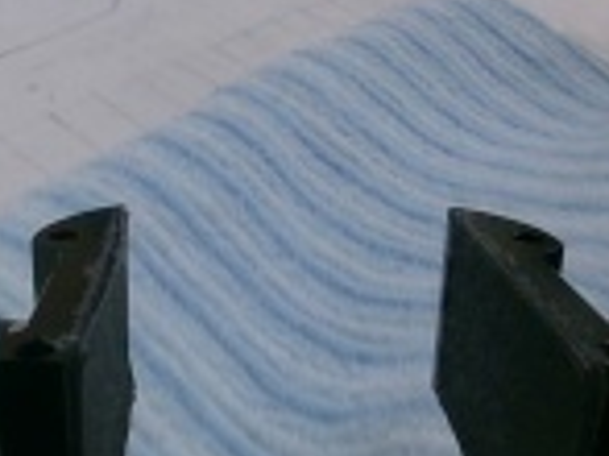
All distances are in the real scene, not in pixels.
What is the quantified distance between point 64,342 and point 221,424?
109 mm

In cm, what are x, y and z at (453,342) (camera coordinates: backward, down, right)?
(-10.1, 1.3, 1.6)

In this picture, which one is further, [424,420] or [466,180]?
[466,180]

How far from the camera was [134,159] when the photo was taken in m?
0.226

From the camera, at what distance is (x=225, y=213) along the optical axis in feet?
0.739

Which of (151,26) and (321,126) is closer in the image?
(321,126)

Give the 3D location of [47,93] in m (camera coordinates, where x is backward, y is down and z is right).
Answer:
(-0.263, -0.040, -0.077)

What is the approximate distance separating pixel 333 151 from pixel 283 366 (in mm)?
84

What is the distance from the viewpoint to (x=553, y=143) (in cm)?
30.9

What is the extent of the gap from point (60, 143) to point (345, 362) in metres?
0.104

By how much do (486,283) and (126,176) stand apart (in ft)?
0.467

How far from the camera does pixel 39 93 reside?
261mm

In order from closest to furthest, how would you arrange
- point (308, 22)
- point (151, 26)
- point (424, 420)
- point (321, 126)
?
point (424, 420), point (321, 126), point (151, 26), point (308, 22)

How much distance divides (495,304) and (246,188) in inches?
5.84

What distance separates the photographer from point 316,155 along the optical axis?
257 mm

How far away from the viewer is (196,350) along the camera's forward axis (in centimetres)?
19.1

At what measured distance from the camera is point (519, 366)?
0.279 ft

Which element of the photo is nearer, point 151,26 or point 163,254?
point 163,254

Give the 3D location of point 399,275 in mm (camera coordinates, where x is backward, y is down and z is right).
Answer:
(-233, 12, 23)

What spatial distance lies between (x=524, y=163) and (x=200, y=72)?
0.354 ft

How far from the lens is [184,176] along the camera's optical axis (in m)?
0.228

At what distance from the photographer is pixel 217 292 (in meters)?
0.205

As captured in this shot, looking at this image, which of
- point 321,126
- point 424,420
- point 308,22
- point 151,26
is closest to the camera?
point 424,420
